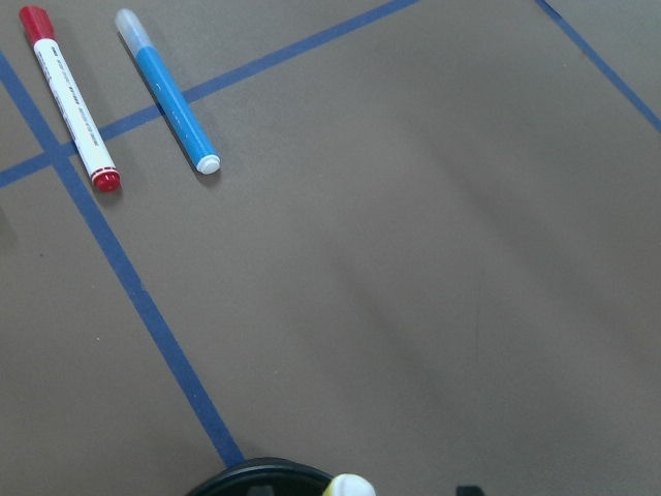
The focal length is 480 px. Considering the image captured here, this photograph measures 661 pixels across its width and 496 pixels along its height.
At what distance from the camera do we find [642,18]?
0.42 meters

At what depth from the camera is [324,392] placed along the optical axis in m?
0.27

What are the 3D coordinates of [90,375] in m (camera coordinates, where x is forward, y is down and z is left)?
(0.255, 0.067, 0.128)

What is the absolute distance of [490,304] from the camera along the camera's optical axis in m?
0.30

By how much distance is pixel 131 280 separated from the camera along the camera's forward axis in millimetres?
275

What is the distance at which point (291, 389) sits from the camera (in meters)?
0.27

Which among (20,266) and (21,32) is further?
(21,32)

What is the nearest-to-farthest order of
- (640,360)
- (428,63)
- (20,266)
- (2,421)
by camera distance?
(2,421), (20,266), (640,360), (428,63)

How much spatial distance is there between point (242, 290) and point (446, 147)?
0.577ft

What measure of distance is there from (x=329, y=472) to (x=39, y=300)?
185 millimetres

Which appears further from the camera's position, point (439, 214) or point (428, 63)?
point (428, 63)

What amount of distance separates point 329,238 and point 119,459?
0.17 meters

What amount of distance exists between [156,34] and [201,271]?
179 mm

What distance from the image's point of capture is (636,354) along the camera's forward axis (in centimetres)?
30.7

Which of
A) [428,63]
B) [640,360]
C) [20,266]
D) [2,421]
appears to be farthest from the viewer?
[428,63]

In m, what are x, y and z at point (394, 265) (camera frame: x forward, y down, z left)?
(0.303, 0.010, -0.040)

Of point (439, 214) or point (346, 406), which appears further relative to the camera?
point (439, 214)

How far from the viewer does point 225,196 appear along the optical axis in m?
0.30

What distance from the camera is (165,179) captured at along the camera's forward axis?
300 mm

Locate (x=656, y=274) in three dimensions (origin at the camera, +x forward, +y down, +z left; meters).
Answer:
(0.330, 0.017, -0.225)

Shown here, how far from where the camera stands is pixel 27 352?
0.25 metres

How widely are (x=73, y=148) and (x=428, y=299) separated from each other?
0.24 metres

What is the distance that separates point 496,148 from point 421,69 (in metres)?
0.08
